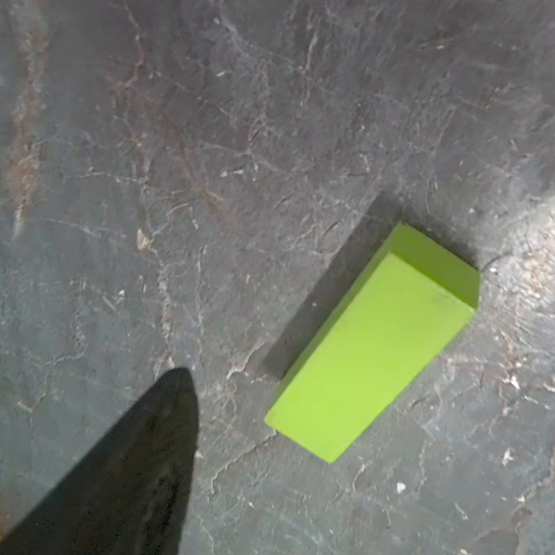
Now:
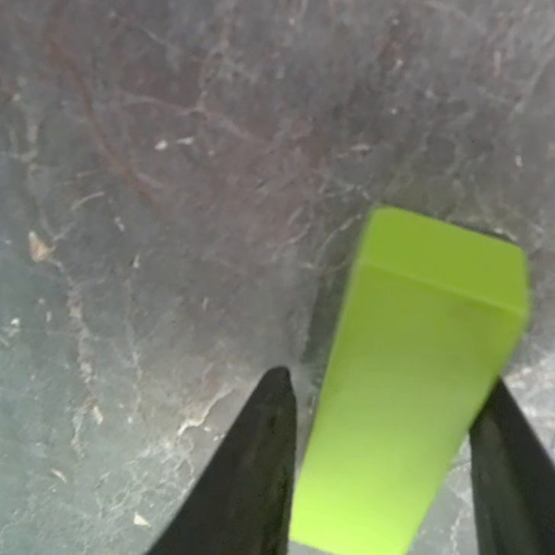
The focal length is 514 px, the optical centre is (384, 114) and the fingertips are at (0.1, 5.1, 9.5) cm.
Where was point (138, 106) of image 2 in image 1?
[211, 150]
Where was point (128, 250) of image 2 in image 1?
[200, 242]
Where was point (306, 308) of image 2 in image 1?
[312, 282]
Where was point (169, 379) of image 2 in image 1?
[222, 335]
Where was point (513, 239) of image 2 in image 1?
[439, 236]
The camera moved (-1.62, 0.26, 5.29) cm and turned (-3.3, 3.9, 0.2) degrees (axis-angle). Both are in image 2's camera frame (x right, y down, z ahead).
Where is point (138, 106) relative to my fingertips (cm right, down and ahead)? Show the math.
In image 1: (211, 150)
Lens distortion: small
With the camera's turn undone = (211, 150) rotated by (3.3, -3.9, -0.2) degrees = (172, 122)
Shift in x = 172 - 138 = 34 px
Pixels from centre = 172 - 384 = -212 px
Depth = (focal length * move right - pixels from centre * move ahead) / shift = (514 * (-1.62) - (-212) * 5.29) / 34 = (-832.68 - (-1121.48)) / 34 = 288.8 / 34 = 8.5 cm
Right of the camera = (x - centre x) * depth / focal length = (138 - 384) * 8.5 / 514 = -4.1 cm
Down from the camera = (y - centre y) * depth / focal length = (106 - 114) * 8.5 / 514 = -0.1 cm
From the fingertips = (right, down, depth) - fingertips = (-4.1, -0.1, 8.5) - (0.1, 5.1, 9.5) = (-4.2, -5.2, -1.0) cm
Is that point where the fingertips would close? no
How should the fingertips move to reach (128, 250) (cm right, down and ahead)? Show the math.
In image 1: (200, 242)
Lens distortion: small
With the camera's turn undone = (200, 242) rotated by (3.3, -3.9, -0.2) degrees = (163, 215)
Shift in x = 163 - 128 = 35 px
Pixels from centre = 163 - 384 = -221 px
Depth = (focal length * move right - pixels from centre * move ahead) / shift = (514 * (-1.62) - (-221) * 5.29) / 35 = (-832.68 - (-1169.09)) / 35 = 336.41 / 35 = 9.6 cm
Right of the camera = (x - centre x) * depth / focal length = (128 - 384) * 9.6 / 514 = -4.8 cm
Down from the camera = (y - centre y) * depth / focal length = (250 - 114) * 9.6 / 514 = 2.5 cm
From the fingertips = (right, down, depth) - fingertips = (-4.8, 2.5, 9.6) - (0.1, 5.1, 9.5) = (-4.9, -2.6, 0.1) cm
Is that point where the fingertips would close? no
